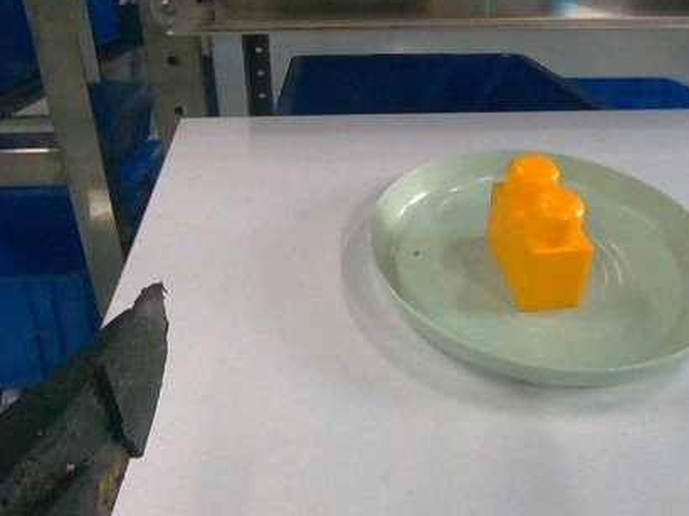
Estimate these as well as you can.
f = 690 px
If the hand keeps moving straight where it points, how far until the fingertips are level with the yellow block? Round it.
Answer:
Estimated 7 inches.
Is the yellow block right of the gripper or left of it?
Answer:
Looks like right.
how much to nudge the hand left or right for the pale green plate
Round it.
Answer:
For the pale green plate: 5 inches right.
